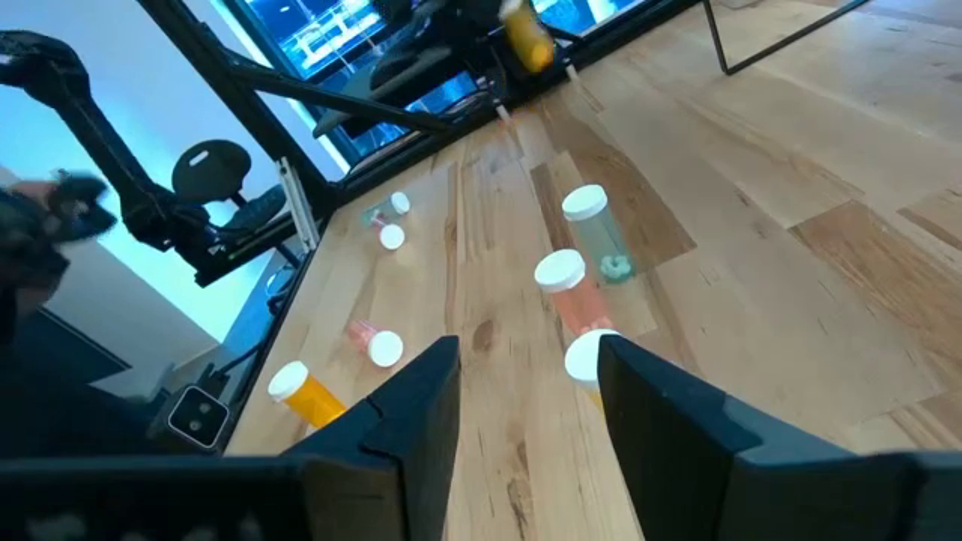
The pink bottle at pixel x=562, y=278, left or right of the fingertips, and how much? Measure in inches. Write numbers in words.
right by one inch
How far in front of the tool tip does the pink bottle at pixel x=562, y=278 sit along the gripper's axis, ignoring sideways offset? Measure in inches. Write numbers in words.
five inches
